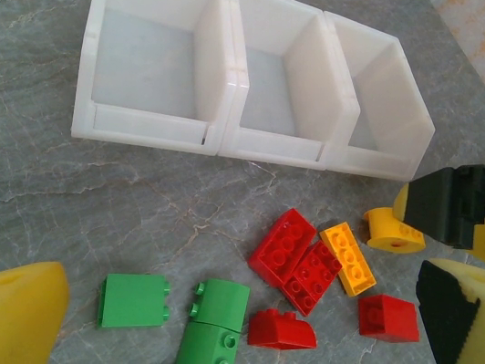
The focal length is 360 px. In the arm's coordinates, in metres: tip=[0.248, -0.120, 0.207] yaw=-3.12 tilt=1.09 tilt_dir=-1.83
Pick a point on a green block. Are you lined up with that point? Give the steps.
Green block: at (131, 297)
Going straight down, the gripper lands at: (112, 336)
Error right in the picture ≈ 0.003 m
Error up in the picture ≈ 0.020 m
Picture right, in the arm's axes = (cos(yaw), sin(yaw)) = (cos(-3.12), sin(-3.12)) = (-1.000, -0.022)
Picture up, in the arm's axes = (-sin(yaw), cos(yaw)) = (0.022, -1.000)
Move = error right × picture right + error up × picture up = 0.003 × (-1.000, -0.022) + 0.020 × (0.022, -1.000) = (-0.003, -0.020) m
Target = tip + move = (0.248, -0.120) + (-0.003, -0.020) = (0.245, -0.140) m
Length of the move = √((-0.003)² + (-0.020)²) = 0.02022 m
Lined up (within 0.02 m)? 0.02022 ≥ 0.02, so no
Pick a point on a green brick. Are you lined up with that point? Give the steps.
Green brick: at (220, 305)
Going straight down, the gripper lands at: (112, 336)
Error right in the picture ≈ 0.067 m
Error up in the picture ≈ 0.021 m
Picture right, in the arm's axes = (cos(yaw), sin(yaw)) = (cos(-3.12), sin(-3.12)) = (-1.000, -0.022)
Picture up, in the arm's axes = (-sin(yaw), cos(yaw)) = (0.022, -1.000)
Move = error right × picture right + error up × picture up = 0.067 × (-1.000, -0.022) + 0.021 × (0.022, -1.000) = (-0.067, -0.022) m
Target = tip + move = (0.248, -0.120) + (-0.067, -0.022) = (0.181, -0.142) m
Length of the move = √((-0.067)² + (-0.022)²) = 0.071 m
Lined up (within 0.02 m)? 0.071 ≥ 0.02, so no
